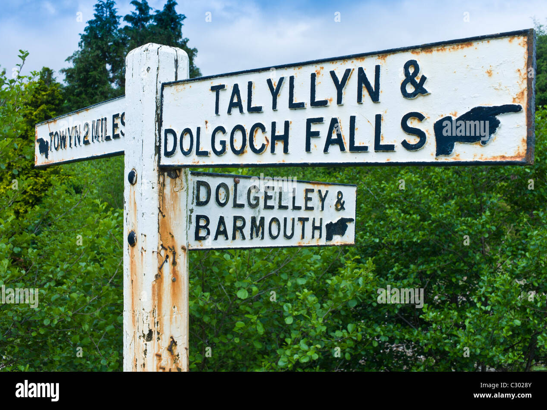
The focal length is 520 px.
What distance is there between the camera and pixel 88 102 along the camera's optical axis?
86.1 ft

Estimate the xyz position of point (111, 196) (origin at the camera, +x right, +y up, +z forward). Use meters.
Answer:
(-2.61, 0.14, 8.32)

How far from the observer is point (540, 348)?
523 cm

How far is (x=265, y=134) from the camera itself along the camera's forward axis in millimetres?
1578

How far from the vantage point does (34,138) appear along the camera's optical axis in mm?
2859

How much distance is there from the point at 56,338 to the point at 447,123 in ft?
10.8

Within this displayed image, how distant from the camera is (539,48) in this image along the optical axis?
1225 inches

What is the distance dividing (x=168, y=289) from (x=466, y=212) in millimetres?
4509

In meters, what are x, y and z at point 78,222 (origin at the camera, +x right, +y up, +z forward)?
(-2.07, -0.19, 5.48)

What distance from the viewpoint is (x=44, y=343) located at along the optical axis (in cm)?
369

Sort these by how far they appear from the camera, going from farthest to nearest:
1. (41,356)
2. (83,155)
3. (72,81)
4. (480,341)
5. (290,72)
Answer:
1. (72,81)
2. (480,341)
3. (41,356)
4. (83,155)
5. (290,72)

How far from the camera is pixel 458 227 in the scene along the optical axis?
500 cm

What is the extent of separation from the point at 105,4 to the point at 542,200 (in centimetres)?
3094

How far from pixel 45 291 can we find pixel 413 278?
350cm

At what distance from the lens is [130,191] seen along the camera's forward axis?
1786 millimetres

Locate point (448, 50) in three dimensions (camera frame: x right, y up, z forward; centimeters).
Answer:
(44, 39, 128)

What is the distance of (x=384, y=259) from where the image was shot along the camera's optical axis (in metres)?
5.87

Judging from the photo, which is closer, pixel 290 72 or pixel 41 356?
pixel 290 72

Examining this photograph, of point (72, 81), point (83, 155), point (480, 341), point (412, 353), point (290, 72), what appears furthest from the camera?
point (72, 81)

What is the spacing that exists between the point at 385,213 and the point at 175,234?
4.34 metres

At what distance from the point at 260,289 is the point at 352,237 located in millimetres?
1772

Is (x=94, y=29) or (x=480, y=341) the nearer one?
(x=480, y=341)

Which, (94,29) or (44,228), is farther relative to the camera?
(94,29)
